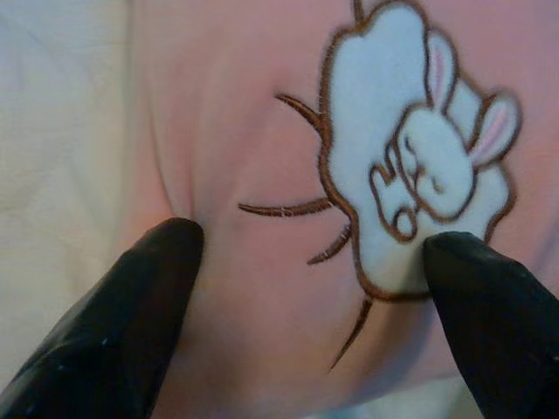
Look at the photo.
the spot at (398,106) farther than the spot at (516,283) by: 2.8 cm
d(the spot at (216,230), the spot at (381,350)): 5.8 cm
est. distance the spot at (286,334) to the spot at (516,283): 5.3 cm
